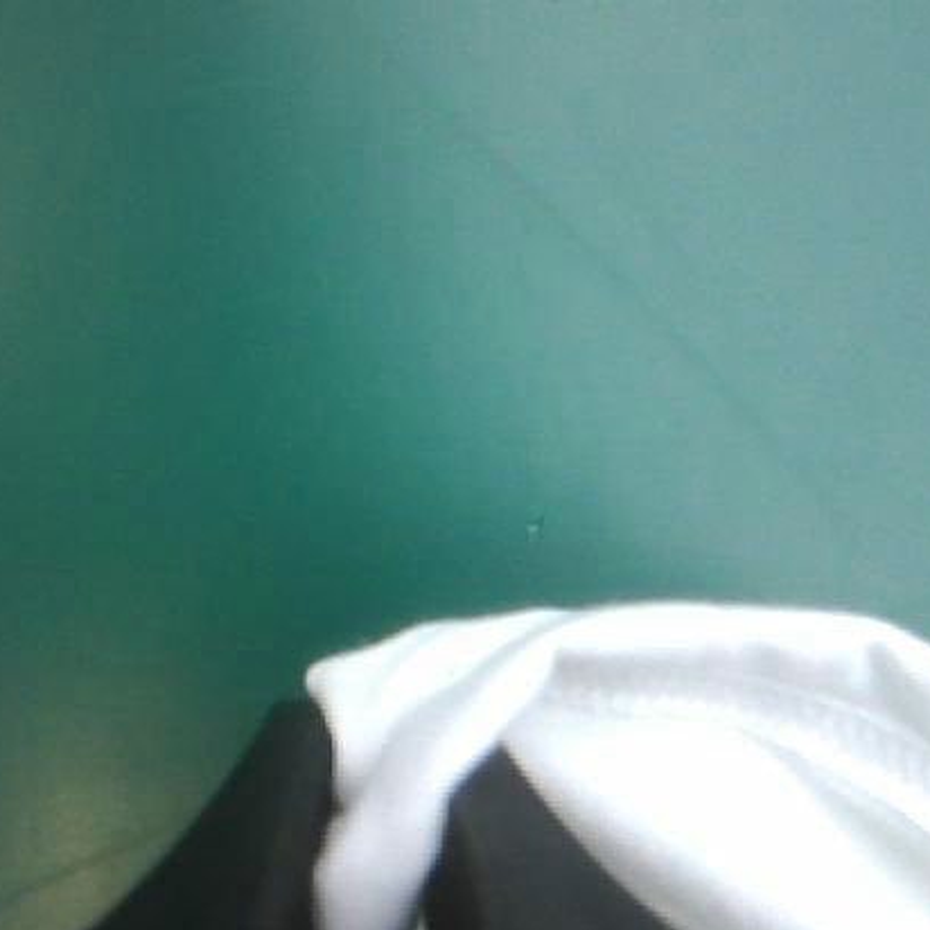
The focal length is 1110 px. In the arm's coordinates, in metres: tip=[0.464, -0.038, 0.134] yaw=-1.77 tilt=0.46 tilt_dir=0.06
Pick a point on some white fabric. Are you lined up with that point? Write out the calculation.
White fabric: at (865, 822)
Going straight down, the gripper lands at: (386, 779)
Offset right in the picture: about 0.058 m
Offset up in the picture: about -0.012 m
Picture right, in the arm's axes = (cos(yaw), sin(yaw)) = (cos(-1.77), sin(-1.77)) = (-0.198, -0.980)
Picture up, in the arm's axes = (-sin(yaw), cos(yaw)) = (0.980, -0.198)
Move = offset right * picture right + offset up * picture up = 0.058 * (-0.198, -0.980) + (-0.012) * (0.980, -0.198) = (-0.023, -0.054) m
Goal = tip + move = (0.464, -0.038) + (-0.023, -0.054) = (0.441, -0.092) m
Distance to move = sqrt((-0.023)^2 + (-0.054)^2) = 0.059 m
Lined up (within 0.02 m)? 0.059 >= 0.02, so no
